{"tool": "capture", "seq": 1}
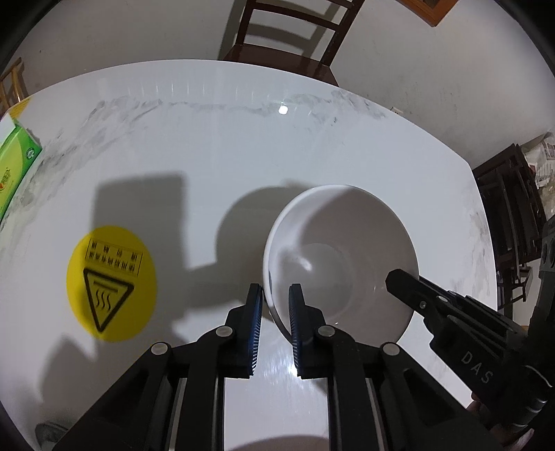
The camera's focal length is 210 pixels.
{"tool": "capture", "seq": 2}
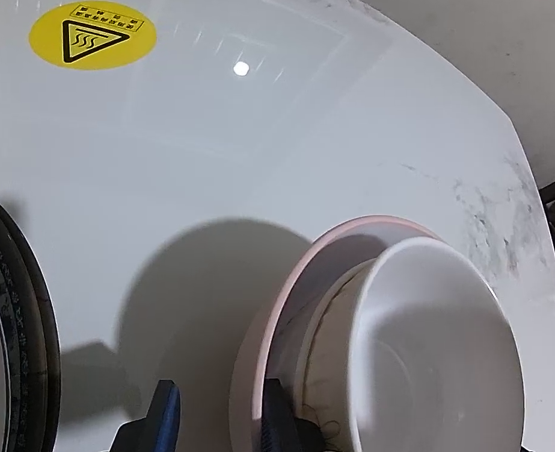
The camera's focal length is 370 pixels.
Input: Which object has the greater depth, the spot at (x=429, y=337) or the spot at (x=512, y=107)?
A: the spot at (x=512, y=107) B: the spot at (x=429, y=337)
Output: A
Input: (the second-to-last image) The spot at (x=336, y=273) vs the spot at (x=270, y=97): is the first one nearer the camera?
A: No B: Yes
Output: B
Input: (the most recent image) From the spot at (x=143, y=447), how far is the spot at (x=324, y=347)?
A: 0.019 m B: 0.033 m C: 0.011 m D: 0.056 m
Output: D
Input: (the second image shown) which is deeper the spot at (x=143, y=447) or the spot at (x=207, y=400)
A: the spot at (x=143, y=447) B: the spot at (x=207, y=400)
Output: B
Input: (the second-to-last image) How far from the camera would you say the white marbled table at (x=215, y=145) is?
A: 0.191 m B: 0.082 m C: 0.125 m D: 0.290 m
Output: A
